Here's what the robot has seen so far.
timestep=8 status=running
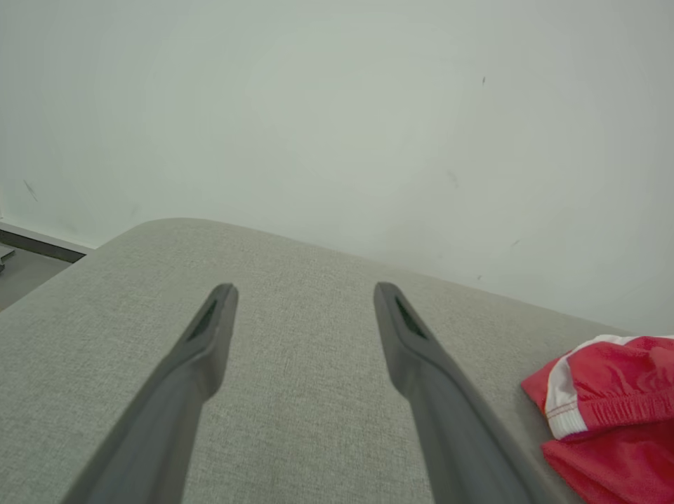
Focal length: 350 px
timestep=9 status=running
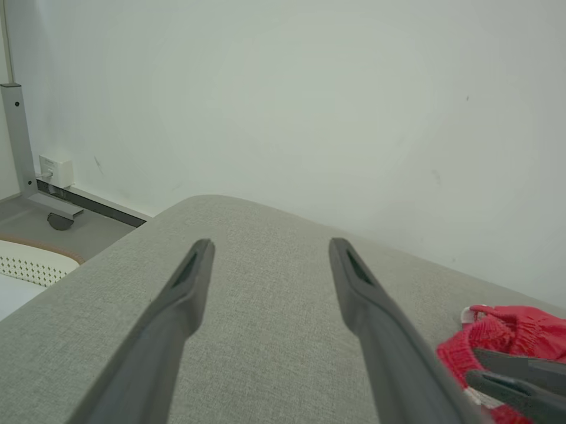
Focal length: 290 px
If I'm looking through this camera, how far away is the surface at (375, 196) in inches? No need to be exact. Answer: 28
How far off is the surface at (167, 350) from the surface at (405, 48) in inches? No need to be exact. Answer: 26
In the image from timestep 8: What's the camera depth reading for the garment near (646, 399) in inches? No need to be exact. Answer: 8
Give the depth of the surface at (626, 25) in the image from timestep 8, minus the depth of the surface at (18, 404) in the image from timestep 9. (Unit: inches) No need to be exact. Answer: 14
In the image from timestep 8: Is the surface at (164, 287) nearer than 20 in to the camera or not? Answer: yes
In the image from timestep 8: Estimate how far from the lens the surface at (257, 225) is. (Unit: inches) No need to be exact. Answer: 28
